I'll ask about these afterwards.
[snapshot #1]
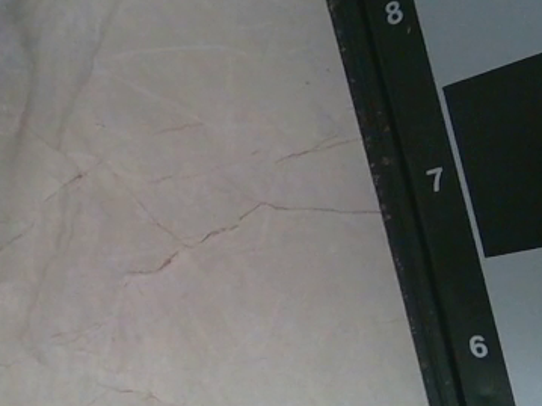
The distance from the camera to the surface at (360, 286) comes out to 0.194 m.
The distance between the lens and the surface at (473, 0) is 0.137 m.
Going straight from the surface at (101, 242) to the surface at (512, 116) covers 0.161 m.
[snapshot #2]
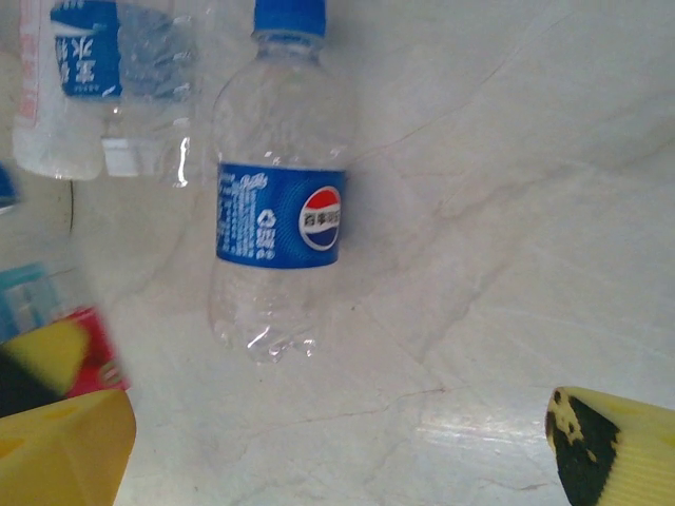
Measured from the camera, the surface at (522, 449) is 0.179 m away.
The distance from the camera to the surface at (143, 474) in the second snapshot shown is 0.410 m.
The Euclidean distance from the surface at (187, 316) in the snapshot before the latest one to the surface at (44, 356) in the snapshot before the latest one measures 0.084 m.
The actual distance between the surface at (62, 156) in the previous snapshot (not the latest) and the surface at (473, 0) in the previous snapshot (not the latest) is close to 0.169 m.
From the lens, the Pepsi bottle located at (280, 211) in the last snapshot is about 0.164 m away.
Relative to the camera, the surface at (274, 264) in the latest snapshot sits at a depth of 0.169 m.
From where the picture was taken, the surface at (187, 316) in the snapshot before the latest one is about 0.222 m away.
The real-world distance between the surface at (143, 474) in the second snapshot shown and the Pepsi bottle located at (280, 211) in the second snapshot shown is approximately 0.380 m.
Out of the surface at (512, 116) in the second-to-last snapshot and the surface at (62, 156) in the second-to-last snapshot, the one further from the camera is the surface at (62, 156) in the second-to-last snapshot.
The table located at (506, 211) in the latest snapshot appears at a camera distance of 0.164 m.
